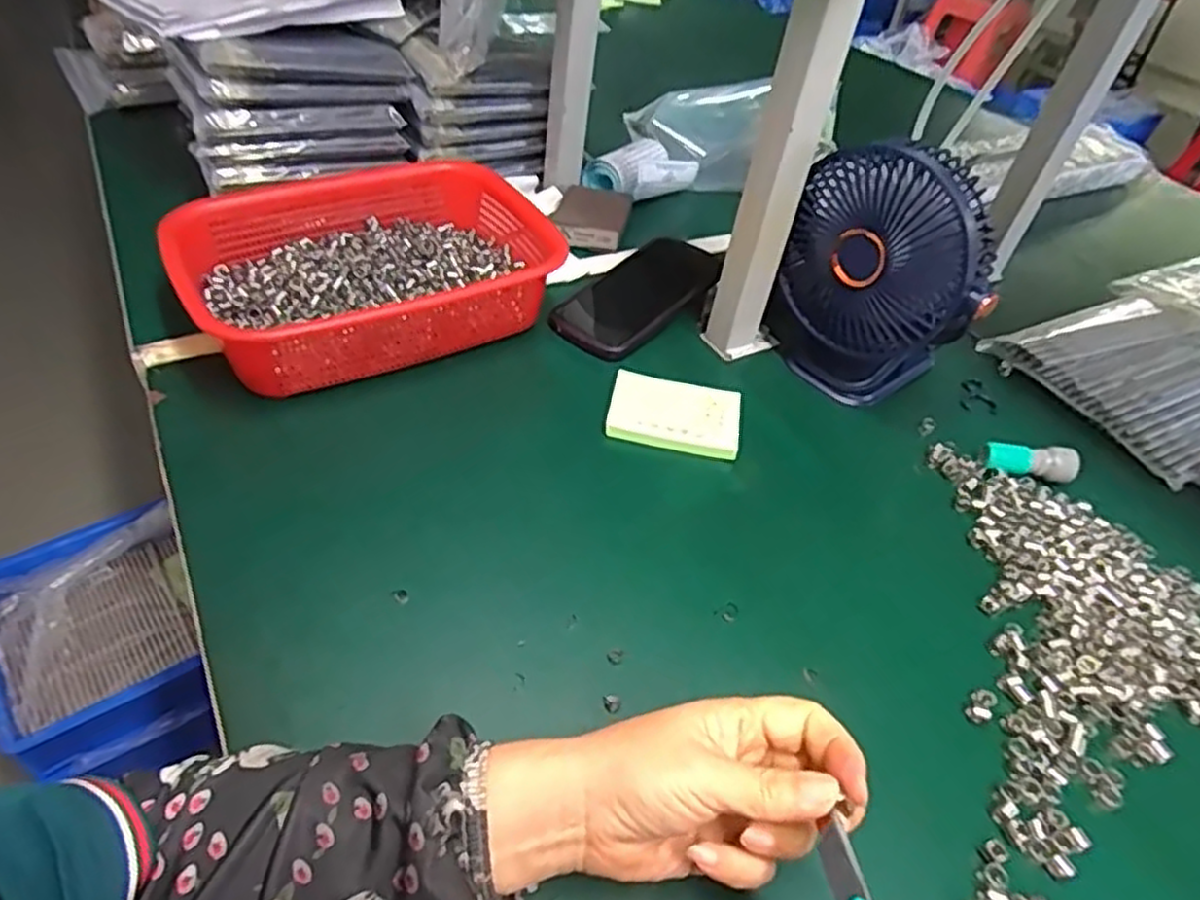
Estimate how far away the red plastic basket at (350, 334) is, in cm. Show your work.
Opposite edges: (186, 314), (559, 231)
Actual size ≈ 31.5 cm
Size in pixels = √((559 − 186)² + (314 − 231)²) = 382 px
Focal length ≈ 740 px
Distance from the camera = focal length × actual size / size in pixels = 740 × 31.5 / 382 = 61.0 cm
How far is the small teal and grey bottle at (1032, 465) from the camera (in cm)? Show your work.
Opposite edges: (985, 458), (1081, 465)
Actual size ≈ 7.0 cm
Size in pixels = √((1081 − 985)² + (465 − 458)²) = 96 px
Distance from the camera = focal length × actual size / size in pixels = 740 × 7.0 / 96 = 54.0 cm
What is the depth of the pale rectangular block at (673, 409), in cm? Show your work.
Opposite edges: (609, 402), (739, 429)
Actual size ≈ 9.9 cm
Size in pixels = √((739 − 609)² + (429 − 402)²) = 133 px
Distance from the camera = focal length × actual size / size in pixels = 740 × 9.9 / 133 = 55.1 cm
